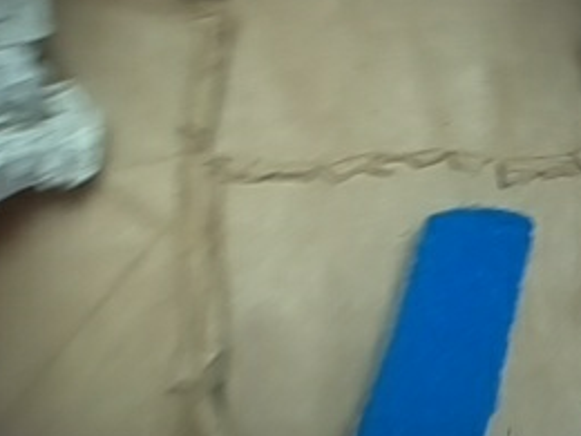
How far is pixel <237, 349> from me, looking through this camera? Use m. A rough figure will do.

Approx. 0.18 metres

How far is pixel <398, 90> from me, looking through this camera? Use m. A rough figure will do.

Approx. 0.19 metres

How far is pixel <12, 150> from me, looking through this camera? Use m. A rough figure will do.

Approx. 0.15 metres

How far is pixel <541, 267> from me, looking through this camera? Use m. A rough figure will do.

Approx. 0.19 metres

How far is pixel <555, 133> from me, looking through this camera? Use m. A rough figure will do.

Approx. 0.19 metres

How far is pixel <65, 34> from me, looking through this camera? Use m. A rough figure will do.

Approx. 0.18 metres

